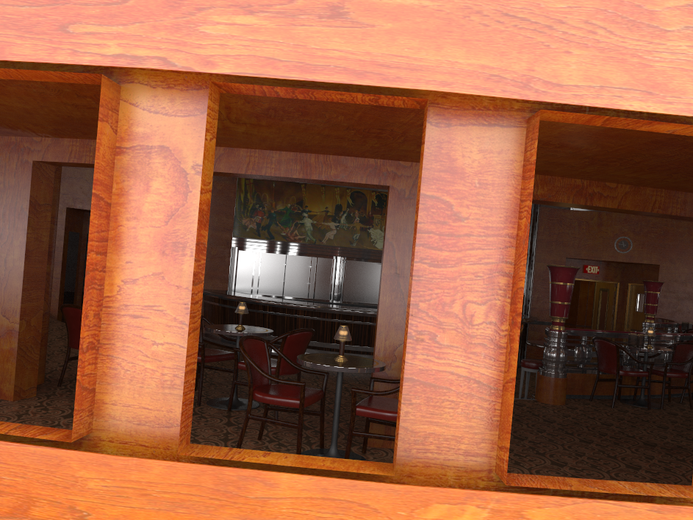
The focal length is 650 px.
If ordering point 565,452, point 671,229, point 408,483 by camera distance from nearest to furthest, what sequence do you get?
1. point 408,483
2. point 565,452
3. point 671,229

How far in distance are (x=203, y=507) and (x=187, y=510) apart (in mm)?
63

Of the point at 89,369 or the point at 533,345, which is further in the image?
the point at 533,345

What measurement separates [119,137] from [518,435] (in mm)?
4576

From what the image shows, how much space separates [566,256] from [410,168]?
1100 cm

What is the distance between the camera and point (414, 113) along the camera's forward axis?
3544mm

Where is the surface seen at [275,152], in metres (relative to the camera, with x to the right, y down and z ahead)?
(-0.55, -0.84, 5.16)

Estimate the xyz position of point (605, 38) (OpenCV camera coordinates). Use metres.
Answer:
(0.97, -0.82, 2.44)

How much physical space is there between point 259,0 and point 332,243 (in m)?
12.1

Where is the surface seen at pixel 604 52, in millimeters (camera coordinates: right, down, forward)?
(960, -771, 2436)

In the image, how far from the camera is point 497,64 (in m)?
2.43

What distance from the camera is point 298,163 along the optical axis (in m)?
5.14

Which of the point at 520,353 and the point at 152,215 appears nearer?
the point at 152,215

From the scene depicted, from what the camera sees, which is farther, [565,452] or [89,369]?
[565,452]

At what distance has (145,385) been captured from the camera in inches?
106

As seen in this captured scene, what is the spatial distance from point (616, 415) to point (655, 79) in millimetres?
5697

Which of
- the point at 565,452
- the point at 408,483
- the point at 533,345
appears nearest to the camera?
the point at 408,483

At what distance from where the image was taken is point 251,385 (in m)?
4.64

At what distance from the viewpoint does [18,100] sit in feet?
13.6

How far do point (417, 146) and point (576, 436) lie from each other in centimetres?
334

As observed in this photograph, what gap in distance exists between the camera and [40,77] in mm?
2693

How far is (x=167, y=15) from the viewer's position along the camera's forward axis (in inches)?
97.2

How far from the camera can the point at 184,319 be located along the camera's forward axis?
2.67 metres
